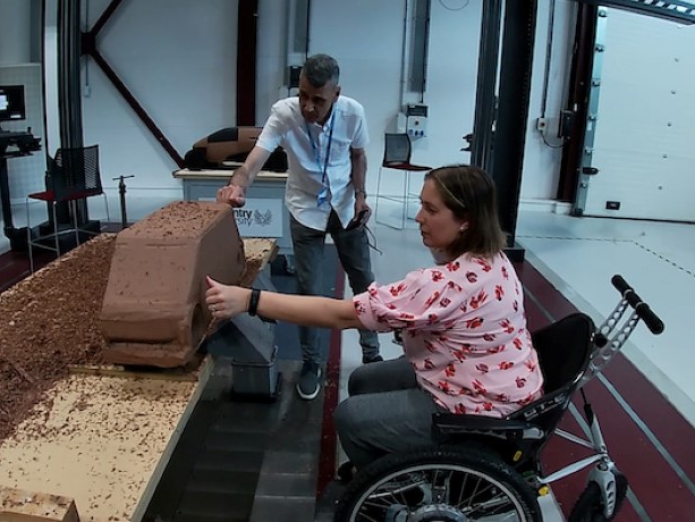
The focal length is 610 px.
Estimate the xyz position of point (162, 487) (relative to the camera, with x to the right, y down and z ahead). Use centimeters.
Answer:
(-64, 78, 207)

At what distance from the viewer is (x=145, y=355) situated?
5.17 ft

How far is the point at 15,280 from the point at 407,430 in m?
3.53

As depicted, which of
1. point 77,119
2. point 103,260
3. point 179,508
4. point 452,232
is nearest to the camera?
point 452,232

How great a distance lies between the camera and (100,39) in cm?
665

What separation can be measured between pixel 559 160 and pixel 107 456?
21.1ft

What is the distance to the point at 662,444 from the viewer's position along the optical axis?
8.05 feet

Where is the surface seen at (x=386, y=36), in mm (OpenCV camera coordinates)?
(417, -2434, 6598)

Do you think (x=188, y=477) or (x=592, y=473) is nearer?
(x=592, y=473)

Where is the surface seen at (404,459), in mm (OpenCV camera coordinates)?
(133, 466, 1429)

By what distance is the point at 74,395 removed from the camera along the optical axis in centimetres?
150

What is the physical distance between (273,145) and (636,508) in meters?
1.87

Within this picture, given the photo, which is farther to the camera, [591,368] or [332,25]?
[332,25]

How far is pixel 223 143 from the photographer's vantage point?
4662 millimetres

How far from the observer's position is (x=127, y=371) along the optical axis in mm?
1615

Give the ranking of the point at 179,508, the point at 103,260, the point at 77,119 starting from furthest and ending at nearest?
the point at 77,119 > the point at 103,260 > the point at 179,508

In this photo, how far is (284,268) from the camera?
4.36 meters

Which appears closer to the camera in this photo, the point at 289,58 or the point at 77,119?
the point at 77,119

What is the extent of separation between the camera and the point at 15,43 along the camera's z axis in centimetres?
580

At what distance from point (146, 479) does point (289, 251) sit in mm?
3376

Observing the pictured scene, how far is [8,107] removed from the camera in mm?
4665

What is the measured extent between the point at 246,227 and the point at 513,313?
3.21 metres

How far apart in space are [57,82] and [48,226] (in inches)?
45.7
